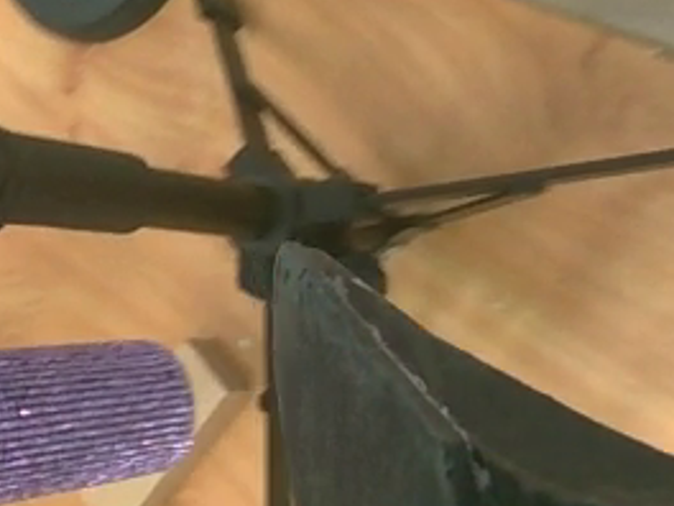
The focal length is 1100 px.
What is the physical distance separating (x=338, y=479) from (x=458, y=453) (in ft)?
0.092

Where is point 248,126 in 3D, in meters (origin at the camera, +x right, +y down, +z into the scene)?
(-0.029, -0.040, 0.354)

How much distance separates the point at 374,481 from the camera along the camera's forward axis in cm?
9.7

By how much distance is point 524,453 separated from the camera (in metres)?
0.084

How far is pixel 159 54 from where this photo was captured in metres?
0.404

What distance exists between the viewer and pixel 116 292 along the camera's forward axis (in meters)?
0.409

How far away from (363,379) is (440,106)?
9.79 inches

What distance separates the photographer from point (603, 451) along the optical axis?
0.087 meters

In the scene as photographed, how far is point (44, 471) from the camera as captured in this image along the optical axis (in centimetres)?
26.2

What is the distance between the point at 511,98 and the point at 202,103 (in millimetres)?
114

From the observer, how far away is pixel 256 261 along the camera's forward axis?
286 mm

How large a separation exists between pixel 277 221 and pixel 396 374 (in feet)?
0.594

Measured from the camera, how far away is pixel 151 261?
1.314ft

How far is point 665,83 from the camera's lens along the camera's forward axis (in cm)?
30.7

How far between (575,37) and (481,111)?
0.107 feet

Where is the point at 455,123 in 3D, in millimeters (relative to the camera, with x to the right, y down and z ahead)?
(33, -38, 338)

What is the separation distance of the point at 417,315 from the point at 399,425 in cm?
25.3

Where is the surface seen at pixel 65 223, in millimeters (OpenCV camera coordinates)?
(-57, -6, 229)
